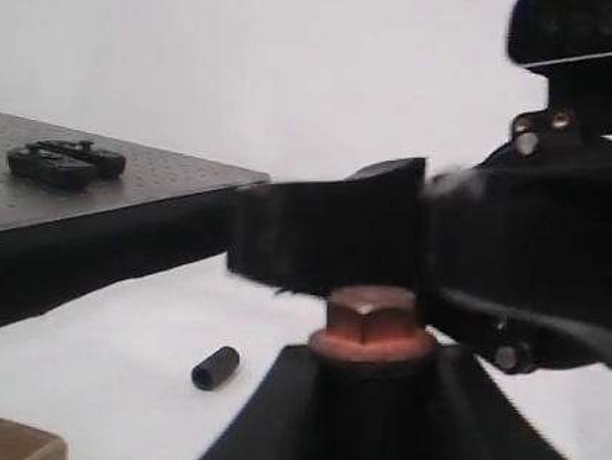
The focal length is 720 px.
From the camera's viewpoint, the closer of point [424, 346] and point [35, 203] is point [424, 346].
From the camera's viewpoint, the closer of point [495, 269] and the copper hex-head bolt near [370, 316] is the copper hex-head bolt near [370, 316].
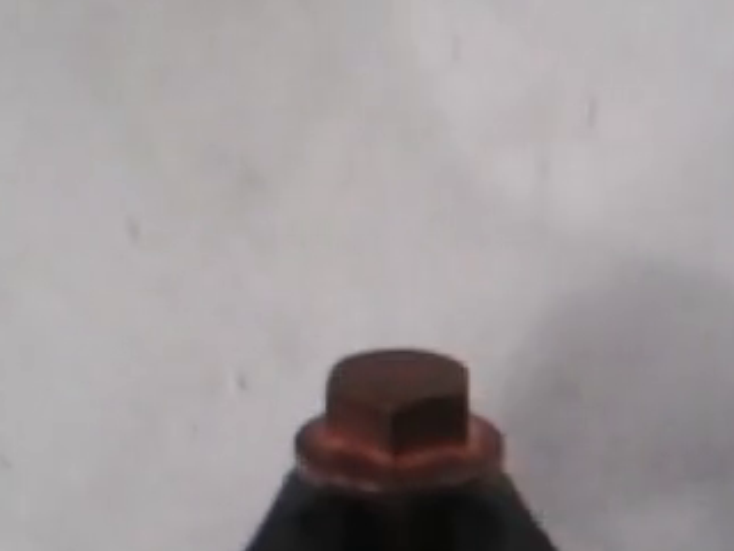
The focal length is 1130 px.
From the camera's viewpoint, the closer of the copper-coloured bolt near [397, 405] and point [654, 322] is the copper-coloured bolt near [397, 405].
